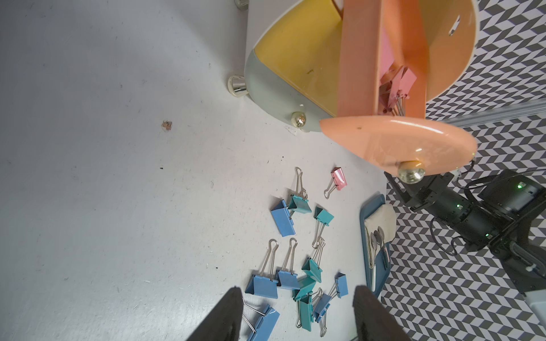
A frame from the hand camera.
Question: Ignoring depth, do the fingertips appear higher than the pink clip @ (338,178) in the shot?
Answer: no

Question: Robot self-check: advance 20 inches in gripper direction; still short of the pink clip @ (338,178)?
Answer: no

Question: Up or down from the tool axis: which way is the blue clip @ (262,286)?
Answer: down

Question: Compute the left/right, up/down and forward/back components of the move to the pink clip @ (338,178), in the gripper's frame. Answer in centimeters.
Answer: right by 12.9 centimeters; down by 12.4 centimeters; forward by 37.6 centimeters

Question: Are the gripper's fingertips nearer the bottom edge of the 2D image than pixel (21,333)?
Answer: no

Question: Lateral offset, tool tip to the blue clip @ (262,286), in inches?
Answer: left by 1.5 inches

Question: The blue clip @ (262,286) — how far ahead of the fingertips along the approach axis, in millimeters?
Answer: ~128 millimeters

